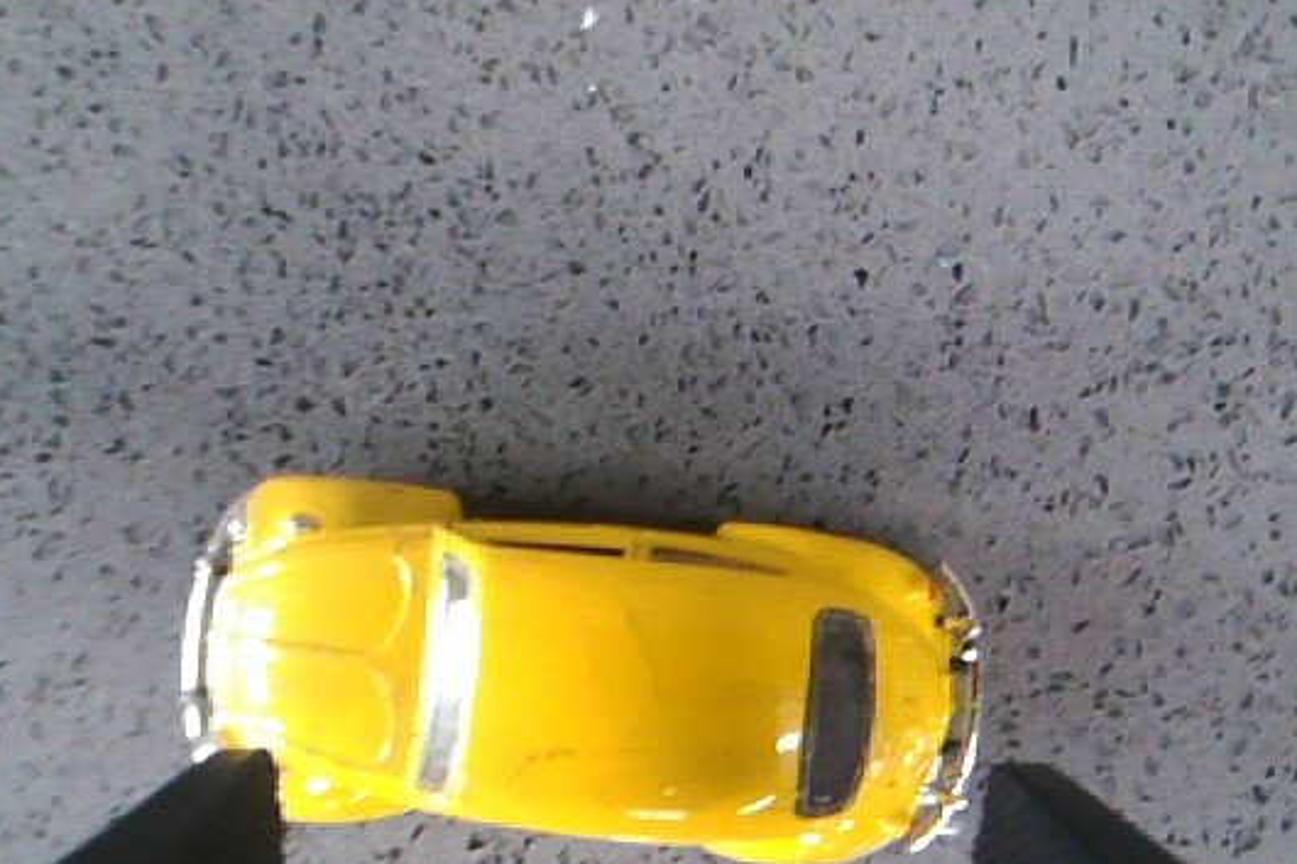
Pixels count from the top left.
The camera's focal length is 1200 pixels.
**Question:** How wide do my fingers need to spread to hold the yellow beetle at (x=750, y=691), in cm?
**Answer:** 4.2 centimeters

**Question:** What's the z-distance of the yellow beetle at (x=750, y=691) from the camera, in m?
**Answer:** 0.159 meters

